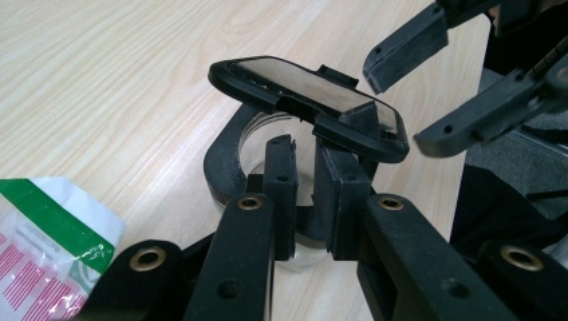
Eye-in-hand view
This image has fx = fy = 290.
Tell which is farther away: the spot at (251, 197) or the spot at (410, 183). spot at (410, 183)
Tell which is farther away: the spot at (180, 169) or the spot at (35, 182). spot at (180, 169)
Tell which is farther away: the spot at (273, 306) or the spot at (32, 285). spot at (273, 306)
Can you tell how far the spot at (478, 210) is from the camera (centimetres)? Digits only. 34.7
